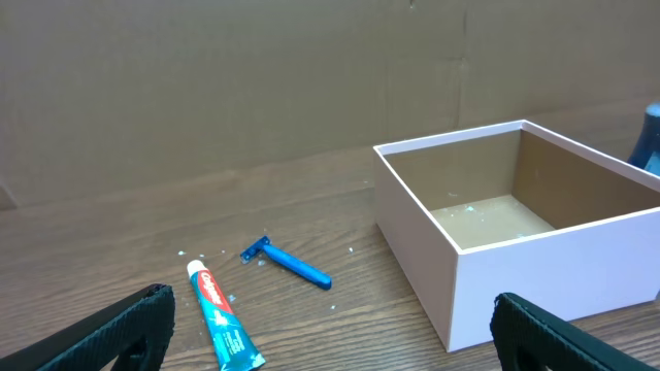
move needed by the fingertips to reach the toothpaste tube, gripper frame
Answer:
Left 2.9 inches, then down 6.5 inches, then forward 4.2 inches
